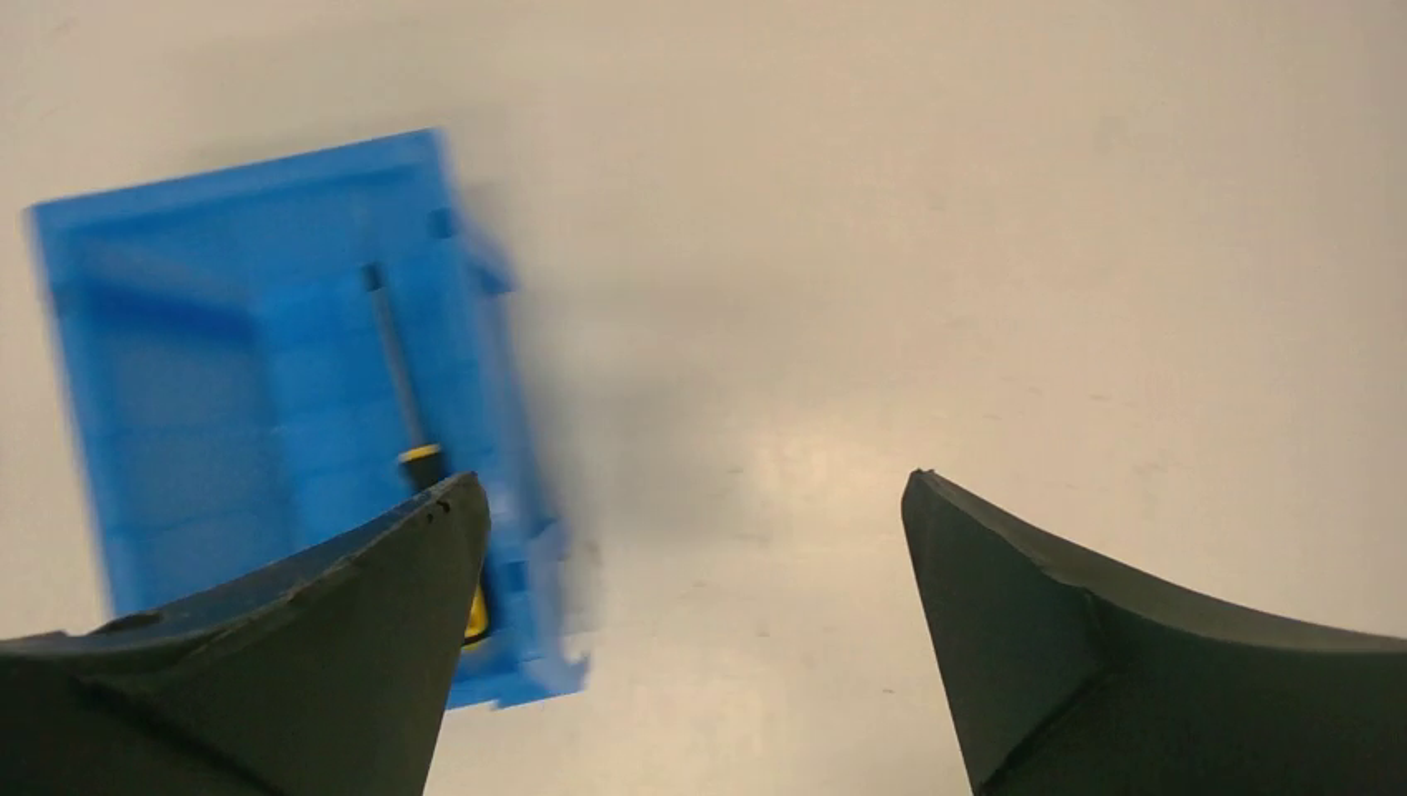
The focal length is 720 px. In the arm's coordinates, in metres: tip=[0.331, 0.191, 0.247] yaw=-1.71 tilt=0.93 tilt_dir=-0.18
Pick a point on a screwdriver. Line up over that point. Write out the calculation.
Screwdriver: pixel (422, 460)
Going straight down, the gripper lands at: (680, 459)
Offset right in the picture ≈ -0.133 m
Offset up in the picture ≈ 0.000 m
Picture right, in the arm's axes = (cos(yaw), sin(yaw)) = (cos(-1.71), sin(-1.71)) = (-0.139, -0.990)
Picture up, in the arm's axes = (-sin(yaw), cos(yaw)) = (0.990, -0.139)
Move = offset right * picture right + offset up * picture up = -0.133 * (-0.139, -0.990) + 0.000 * (0.990, -0.139) = (0.018, 0.132) m
Target = tip + move = (0.331, 0.191) + (0.018, 0.132) = (0.349, 0.323) m
Length of the move = sqrt(0.018^2 + 0.132^2) = 0.133 m
Already lined up (within 0.02 m)? 0.133 >= 0.02, so no
